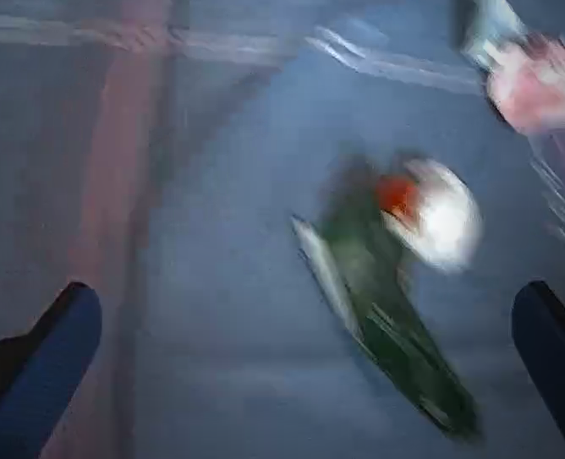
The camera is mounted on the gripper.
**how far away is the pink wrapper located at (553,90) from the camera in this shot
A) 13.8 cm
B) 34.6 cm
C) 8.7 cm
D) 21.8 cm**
B

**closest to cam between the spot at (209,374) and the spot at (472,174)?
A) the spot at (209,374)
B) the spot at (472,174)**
A

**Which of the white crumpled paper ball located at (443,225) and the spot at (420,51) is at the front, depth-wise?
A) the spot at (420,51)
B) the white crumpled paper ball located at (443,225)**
B

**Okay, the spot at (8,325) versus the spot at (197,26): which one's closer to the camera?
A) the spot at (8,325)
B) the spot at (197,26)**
A

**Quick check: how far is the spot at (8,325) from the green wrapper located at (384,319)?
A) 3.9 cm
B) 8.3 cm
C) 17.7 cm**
C

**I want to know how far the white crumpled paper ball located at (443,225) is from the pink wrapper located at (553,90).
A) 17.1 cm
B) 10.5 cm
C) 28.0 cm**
A

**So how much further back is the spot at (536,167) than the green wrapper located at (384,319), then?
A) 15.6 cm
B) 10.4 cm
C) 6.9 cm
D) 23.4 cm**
B

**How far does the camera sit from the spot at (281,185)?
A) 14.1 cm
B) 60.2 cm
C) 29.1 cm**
C

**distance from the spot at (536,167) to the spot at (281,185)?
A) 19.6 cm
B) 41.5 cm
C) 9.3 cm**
A

